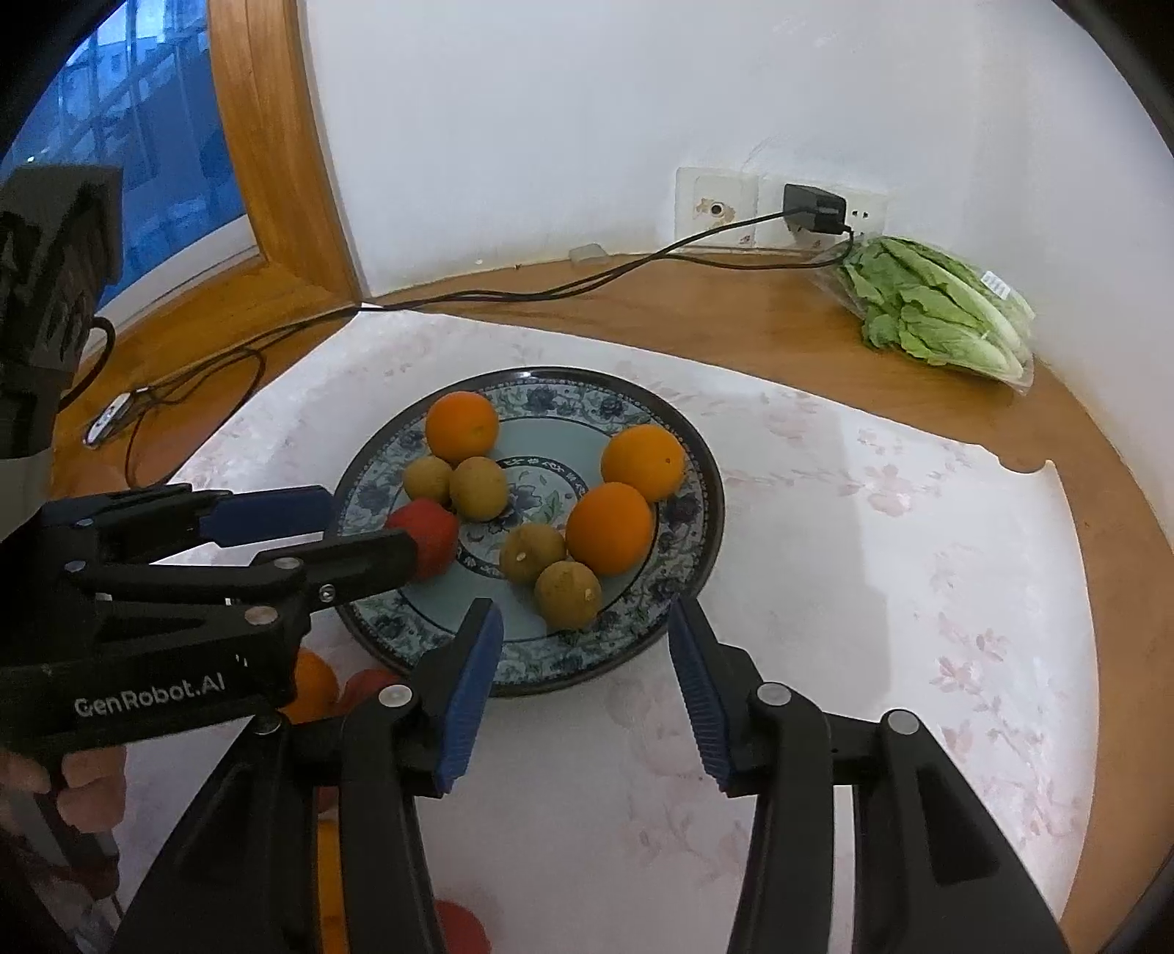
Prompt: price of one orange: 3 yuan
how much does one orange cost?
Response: 3 yuan

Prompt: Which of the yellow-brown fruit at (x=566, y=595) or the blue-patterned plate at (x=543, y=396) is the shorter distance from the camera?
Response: The yellow-brown fruit

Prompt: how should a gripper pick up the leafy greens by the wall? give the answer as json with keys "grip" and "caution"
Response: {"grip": "close gently around the middle of the bundle", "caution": "don't squeeze hard, the leaves bruise and the plastic can slip or tear"}

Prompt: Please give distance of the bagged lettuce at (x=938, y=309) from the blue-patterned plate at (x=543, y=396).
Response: 32.8 centimeters

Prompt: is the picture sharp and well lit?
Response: it's fairly clear with soft, slightly dim light, though the corners are dark.

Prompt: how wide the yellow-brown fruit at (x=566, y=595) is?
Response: 2.4 centimeters

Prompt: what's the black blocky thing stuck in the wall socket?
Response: a plug-in power adapter

